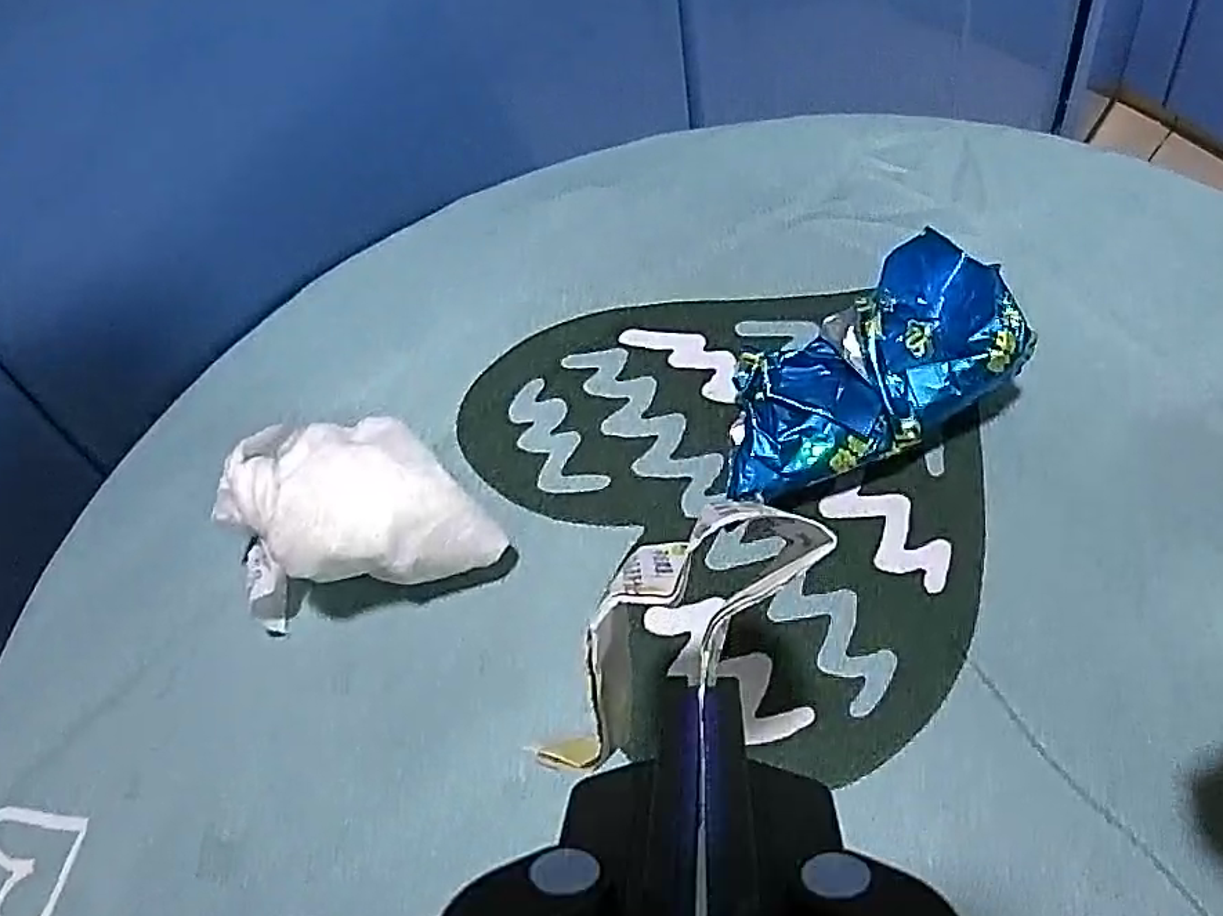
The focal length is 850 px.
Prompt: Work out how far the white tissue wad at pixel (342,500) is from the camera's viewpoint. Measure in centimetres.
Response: 17.5 cm

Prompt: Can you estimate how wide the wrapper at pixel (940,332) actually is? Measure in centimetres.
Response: 3.7 cm

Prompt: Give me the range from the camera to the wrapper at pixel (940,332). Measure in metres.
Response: 0.195 m

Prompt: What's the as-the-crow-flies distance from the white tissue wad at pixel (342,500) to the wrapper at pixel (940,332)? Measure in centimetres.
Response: 14.3 cm

